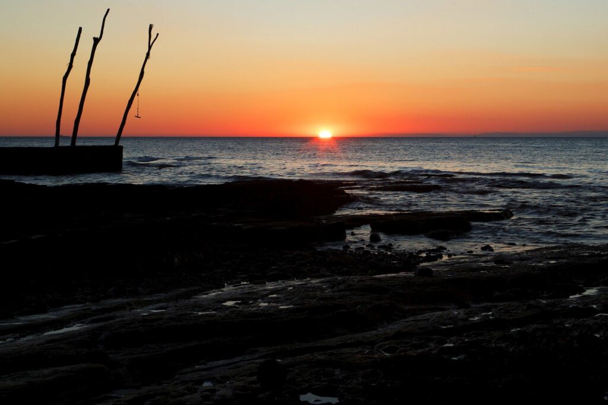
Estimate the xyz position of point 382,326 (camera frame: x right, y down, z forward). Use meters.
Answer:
(0.82, 1.29, 5.84)

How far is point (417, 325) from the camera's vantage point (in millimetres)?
5543

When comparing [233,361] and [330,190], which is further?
[330,190]

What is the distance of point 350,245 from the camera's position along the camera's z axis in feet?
41.1

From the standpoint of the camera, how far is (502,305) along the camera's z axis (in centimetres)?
625

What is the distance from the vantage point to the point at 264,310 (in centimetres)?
612

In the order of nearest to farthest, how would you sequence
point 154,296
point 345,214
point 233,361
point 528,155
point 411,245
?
1. point 233,361
2. point 154,296
3. point 411,245
4. point 345,214
5. point 528,155

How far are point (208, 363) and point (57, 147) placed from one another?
27.4 m

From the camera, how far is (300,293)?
7023 mm

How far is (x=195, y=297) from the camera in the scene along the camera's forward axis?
23.7ft

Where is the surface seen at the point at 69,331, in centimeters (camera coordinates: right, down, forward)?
(-238, 131, 569)

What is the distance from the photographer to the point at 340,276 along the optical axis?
881 cm

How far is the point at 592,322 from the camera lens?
17.1ft

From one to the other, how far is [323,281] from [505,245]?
6.53m

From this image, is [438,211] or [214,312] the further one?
[438,211]

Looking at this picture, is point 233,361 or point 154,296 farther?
point 154,296

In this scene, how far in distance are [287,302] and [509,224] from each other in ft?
37.3

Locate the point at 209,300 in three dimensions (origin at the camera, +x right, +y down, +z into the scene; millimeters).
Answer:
(-1146, 1193, 6793)

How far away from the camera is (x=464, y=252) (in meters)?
11.6

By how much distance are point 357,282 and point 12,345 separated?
417cm

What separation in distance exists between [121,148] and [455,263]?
2642cm

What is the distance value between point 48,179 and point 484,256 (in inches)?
892

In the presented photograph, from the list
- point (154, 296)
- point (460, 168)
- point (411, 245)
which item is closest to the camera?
point (154, 296)
